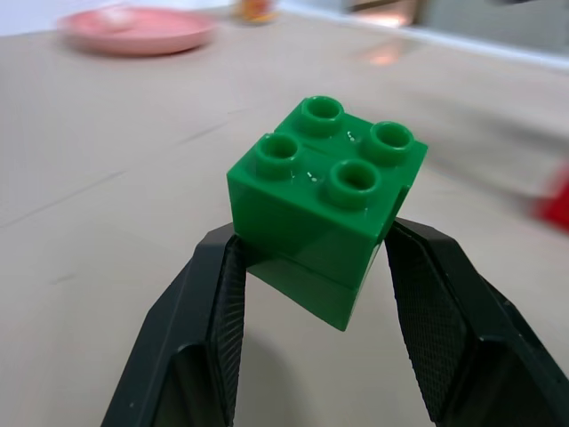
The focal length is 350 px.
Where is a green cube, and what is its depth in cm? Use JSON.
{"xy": [318, 189], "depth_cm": 7.5}
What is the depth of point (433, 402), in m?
0.069
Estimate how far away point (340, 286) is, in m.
0.084
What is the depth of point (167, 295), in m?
0.068
